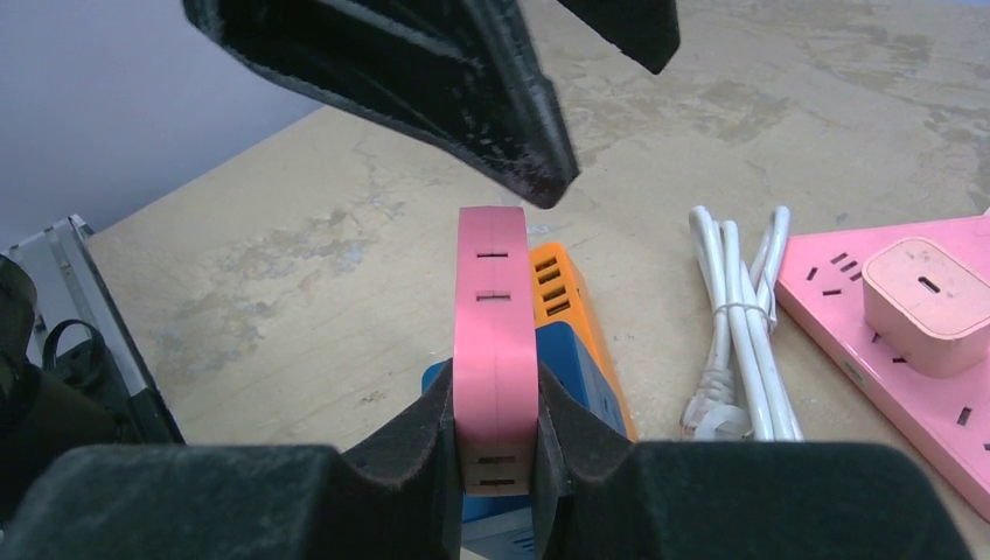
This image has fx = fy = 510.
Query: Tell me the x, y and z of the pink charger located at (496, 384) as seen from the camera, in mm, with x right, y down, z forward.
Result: (-1, 18, 95)
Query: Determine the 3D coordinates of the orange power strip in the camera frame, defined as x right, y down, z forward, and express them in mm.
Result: (29, 7, 256)
